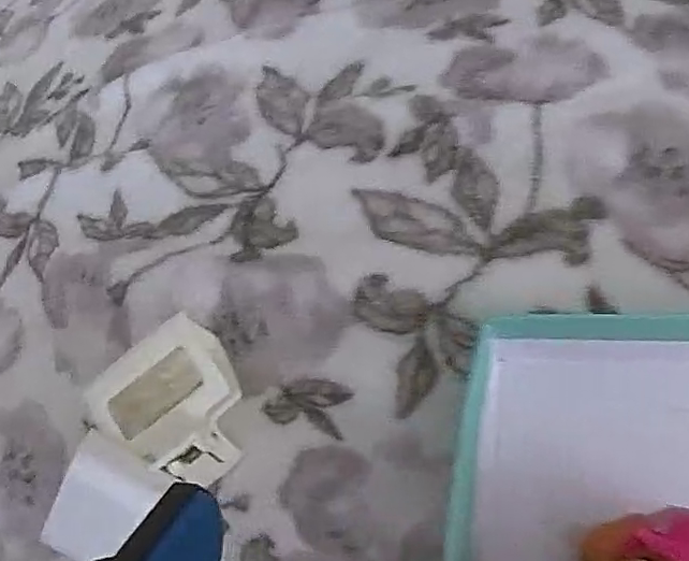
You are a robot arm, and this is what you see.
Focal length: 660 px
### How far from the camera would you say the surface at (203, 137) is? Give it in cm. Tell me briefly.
Measured from the camera, the surface at (203, 137) is 30.2 cm away.

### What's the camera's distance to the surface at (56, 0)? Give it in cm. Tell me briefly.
From where the picture was taken, the surface at (56, 0) is about 42.5 cm away.

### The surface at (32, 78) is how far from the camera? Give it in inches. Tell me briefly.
The distance between the lens and the surface at (32, 78) is 15.0 in.

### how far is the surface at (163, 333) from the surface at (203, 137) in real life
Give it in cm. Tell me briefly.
The distance from the surface at (203, 137) to the surface at (163, 333) is 11.4 cm.

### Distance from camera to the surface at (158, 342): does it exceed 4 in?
Yes.

